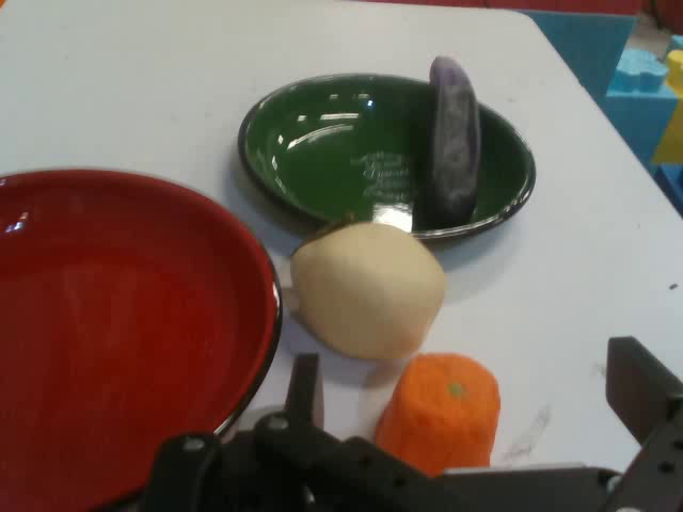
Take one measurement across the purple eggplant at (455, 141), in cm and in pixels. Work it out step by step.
Physical size ≈ 3.5 cm
Opposite edges: (432, 140), (479, 143)
Size in pixels = √((479 − 432)² + (143 − 140)²) = 47 px
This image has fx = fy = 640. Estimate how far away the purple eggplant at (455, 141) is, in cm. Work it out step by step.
Depth = focal length × physical size / size in pixels = 640 × 3.5 / 47 = 47.7 cm
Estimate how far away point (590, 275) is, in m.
0.449
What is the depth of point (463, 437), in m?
0.289
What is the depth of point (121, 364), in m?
0.349
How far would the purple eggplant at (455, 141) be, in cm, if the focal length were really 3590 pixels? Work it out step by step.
Depth = focal length × physical size / size in pixels = 3590 × 3.5 / 47 = 267.3 cm
